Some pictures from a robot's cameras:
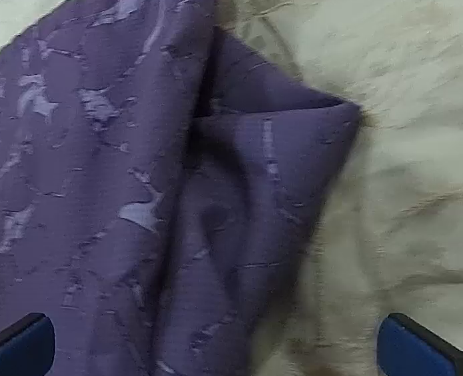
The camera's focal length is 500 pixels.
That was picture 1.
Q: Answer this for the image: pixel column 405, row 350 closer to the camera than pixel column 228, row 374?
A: Yes.
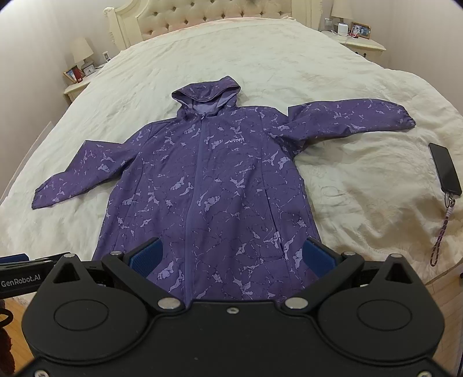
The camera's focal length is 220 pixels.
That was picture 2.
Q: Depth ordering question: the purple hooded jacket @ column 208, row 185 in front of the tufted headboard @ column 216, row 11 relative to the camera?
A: Yes.
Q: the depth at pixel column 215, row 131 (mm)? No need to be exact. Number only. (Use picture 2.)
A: 551
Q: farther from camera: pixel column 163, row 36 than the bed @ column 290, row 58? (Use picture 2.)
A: Yes.
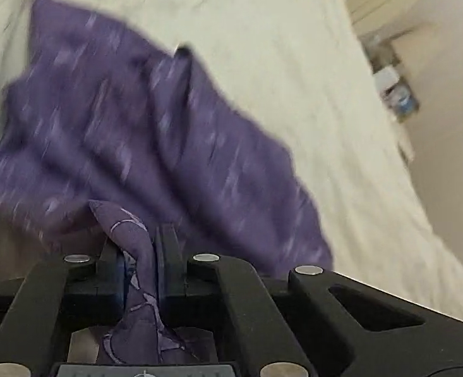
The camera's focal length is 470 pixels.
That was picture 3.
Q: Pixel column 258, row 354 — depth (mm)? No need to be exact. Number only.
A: 73
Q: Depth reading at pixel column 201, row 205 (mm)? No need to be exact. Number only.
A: 407
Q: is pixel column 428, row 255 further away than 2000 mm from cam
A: No.
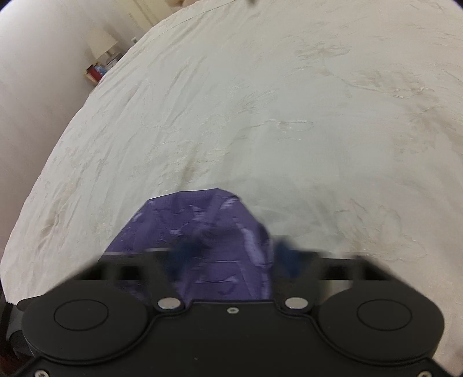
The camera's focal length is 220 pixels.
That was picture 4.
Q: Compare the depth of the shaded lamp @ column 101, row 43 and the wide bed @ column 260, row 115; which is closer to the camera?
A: wide bed
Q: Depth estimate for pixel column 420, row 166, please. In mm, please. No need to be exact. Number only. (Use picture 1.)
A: 143
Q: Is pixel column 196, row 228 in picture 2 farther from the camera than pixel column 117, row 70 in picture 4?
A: No.
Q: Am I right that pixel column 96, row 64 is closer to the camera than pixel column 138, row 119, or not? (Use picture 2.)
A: No.
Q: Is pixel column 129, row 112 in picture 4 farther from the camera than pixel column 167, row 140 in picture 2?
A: No.
